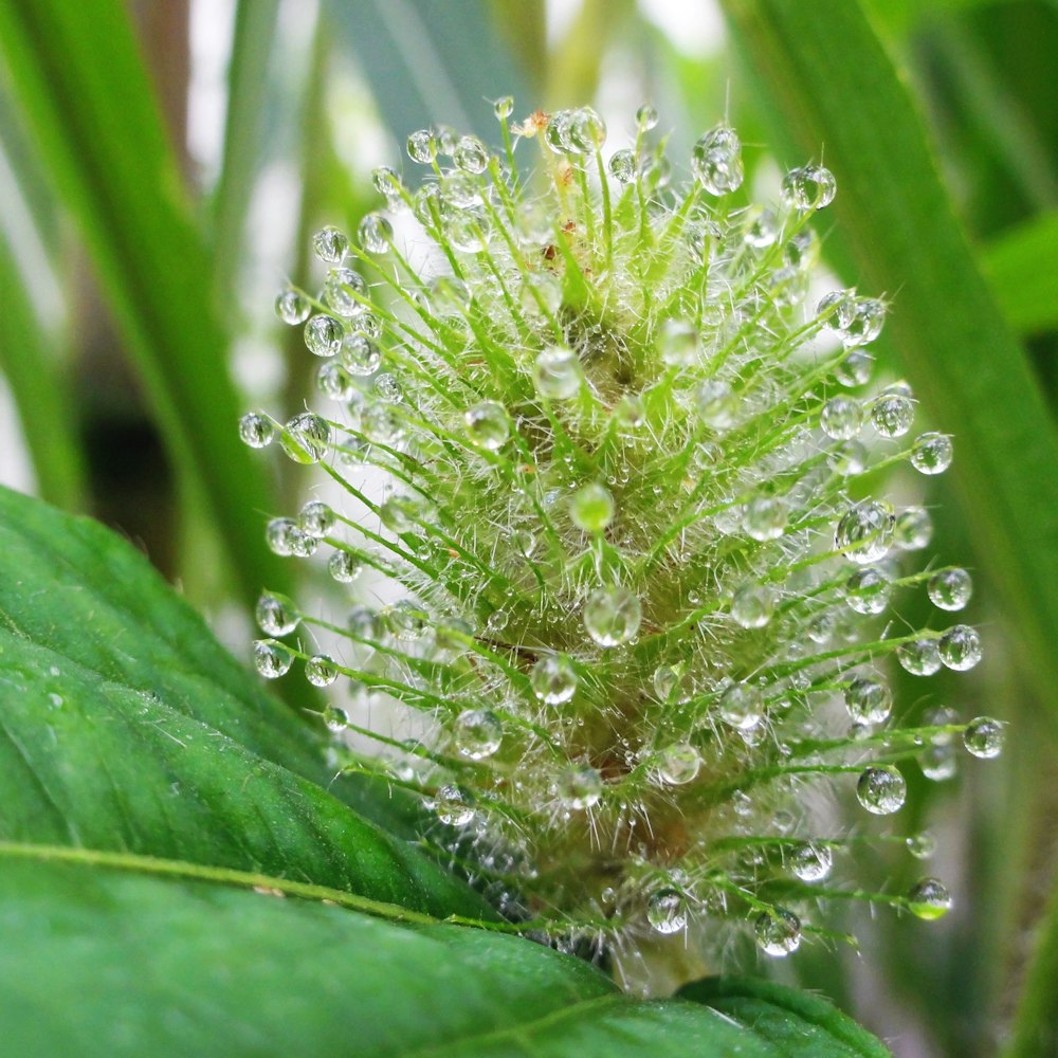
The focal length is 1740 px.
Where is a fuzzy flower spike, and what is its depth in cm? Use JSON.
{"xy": [616, 537], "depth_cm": 4.2}
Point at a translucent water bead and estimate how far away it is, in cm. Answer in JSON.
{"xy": [718, 161], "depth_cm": 4.1}
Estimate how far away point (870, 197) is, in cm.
5.5
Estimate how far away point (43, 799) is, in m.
0.034
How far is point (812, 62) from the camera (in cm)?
5.5
